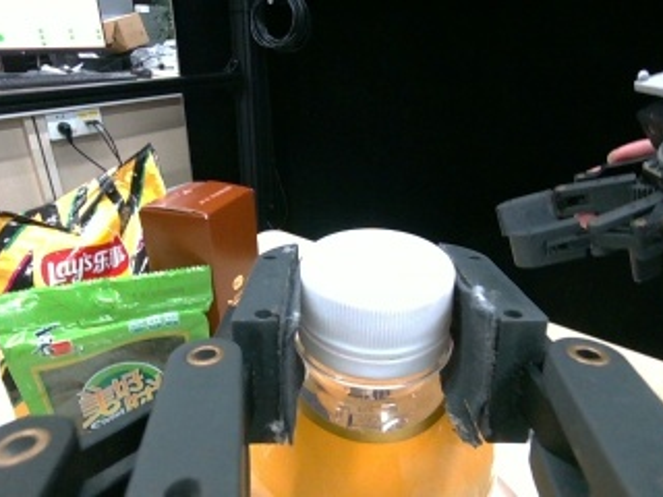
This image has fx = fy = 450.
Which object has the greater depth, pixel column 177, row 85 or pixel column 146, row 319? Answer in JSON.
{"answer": "pixel column 177, row 85"}
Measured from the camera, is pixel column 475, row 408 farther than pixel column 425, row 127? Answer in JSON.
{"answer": false}
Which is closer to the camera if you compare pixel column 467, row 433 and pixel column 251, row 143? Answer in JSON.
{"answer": "pixel column 467, row 433"}
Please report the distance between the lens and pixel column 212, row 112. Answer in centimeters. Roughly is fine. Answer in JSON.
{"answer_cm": 134}
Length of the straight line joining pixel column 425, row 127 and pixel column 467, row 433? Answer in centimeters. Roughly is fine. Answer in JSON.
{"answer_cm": 113}
